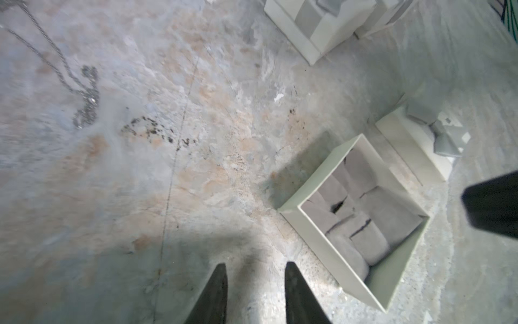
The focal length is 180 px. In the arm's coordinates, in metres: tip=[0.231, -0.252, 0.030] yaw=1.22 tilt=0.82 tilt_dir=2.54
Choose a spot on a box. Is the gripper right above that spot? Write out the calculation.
Box: at (315, 30)
Spot straight below the gripper: (246, 261)
Offset right in the image ≈ 0.051 m
Offset up in the image ≈ 0.169 m
Image right, in the arm's axes = (cos(yaw), sin(yaw)) = (cos(1.22), sin(1.22)) = (0.344, 0.939)
Image up, in the arm's axes = (-sin(yaw), cos(yaw)) = (-0.939, 0.344)
Move = offset right × image right + offset up × image up = 0.051 × (0.344, 0.939) + 0.169 × (-0.939, 0.344) = (-0.141, 0.106) m
New position = tip + move = (0.231, -0.252) + (-0.141, 0.106) = (0.090, -0.146) m
Length of the move = √((-0.141)² + 0.106²) = 0.176 m
Lined up (within 0.02 m)? 0.176 ≥ 0.02, so no
